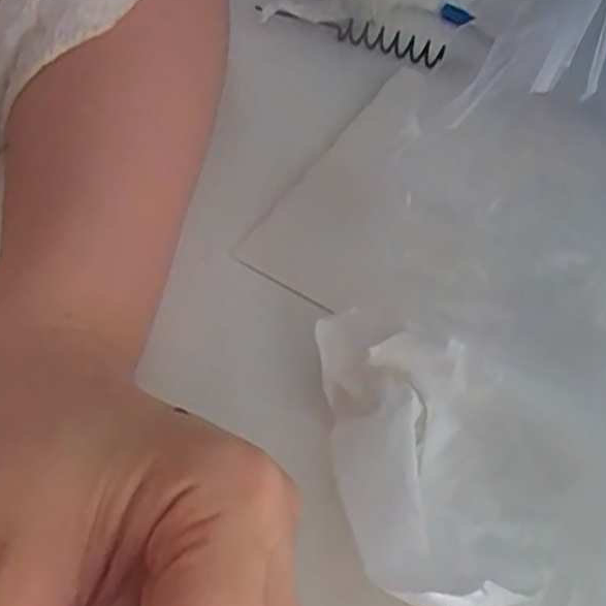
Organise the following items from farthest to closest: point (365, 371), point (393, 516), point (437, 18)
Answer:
point (437, 18) > point (365, 371) > point (393, 516)

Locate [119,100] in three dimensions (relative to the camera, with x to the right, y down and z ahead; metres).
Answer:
(-0.063, -0.069, 0.259)

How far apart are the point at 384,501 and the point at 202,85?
165mm

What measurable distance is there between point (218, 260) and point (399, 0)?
0.189 m

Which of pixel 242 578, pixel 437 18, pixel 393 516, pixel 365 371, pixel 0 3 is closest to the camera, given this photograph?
pixel 242 578

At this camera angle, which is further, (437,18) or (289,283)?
(437,18)

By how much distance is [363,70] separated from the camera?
0.368 metres

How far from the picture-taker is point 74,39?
25.6cm

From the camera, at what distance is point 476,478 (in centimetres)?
22.4

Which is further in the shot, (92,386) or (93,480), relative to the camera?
(92,386)

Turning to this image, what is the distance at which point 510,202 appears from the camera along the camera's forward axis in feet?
0.873

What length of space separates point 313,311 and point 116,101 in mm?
100

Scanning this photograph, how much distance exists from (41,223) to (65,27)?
7.1cm

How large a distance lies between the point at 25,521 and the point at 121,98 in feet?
0.505

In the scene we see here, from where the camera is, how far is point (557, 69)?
23.3 cm

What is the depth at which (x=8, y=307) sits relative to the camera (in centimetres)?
21.1

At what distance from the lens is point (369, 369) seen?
23.5 cm

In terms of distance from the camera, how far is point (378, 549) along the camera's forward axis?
177mm

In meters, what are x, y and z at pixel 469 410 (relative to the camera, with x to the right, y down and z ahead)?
(0.052, 0.033, 0.233)

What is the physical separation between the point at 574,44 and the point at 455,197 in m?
0.069

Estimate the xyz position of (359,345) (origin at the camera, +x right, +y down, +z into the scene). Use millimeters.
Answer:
(18, 13, 238)

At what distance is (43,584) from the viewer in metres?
0.151

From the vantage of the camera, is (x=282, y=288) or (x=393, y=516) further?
(x=282, y=288)
